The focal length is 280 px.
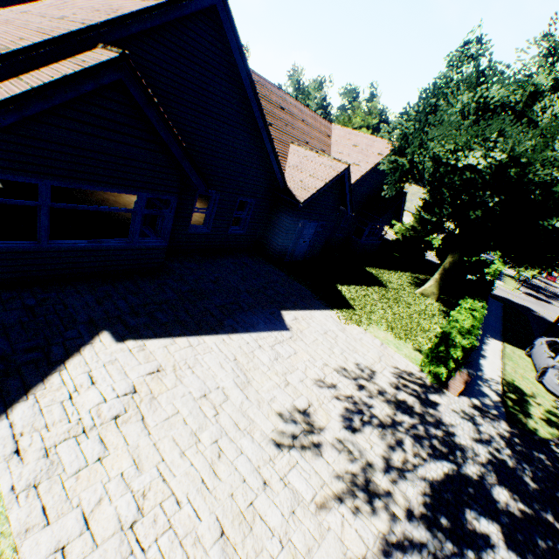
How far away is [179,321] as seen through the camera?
745 cm

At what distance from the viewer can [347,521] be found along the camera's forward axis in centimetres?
459

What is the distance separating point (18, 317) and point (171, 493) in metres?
4.80

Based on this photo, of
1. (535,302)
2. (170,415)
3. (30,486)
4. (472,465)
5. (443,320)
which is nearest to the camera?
(30,486)

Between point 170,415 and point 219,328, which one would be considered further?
point 219,328

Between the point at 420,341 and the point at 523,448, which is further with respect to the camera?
the point at 420,341

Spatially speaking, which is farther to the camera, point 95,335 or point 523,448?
point 523,448

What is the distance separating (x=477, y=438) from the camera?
751 centimetres

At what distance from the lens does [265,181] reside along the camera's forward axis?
12.2m

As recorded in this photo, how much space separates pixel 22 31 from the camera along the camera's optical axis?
20.7ft

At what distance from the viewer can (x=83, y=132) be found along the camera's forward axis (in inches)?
235

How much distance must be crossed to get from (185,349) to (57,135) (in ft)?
17.1

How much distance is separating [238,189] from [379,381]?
869 centimetres

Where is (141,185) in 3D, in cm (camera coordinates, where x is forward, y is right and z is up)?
(741, -365, 249)

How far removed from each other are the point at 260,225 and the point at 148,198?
562 centimetres

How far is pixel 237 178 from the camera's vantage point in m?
11.0

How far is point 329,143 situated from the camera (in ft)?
63.7

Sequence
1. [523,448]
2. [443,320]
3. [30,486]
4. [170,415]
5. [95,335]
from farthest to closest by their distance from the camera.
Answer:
[443,320]
[523,448]
[95,335]
[170,415]
[30,486]

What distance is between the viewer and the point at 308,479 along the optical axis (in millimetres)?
4977

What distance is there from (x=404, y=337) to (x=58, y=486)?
11231 millimetres

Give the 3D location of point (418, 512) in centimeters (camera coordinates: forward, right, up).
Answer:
(516, 257, -430)

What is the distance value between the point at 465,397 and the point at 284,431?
6.80 metres

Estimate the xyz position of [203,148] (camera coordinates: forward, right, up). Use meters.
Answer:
(9.37, -2.53, 4.38)
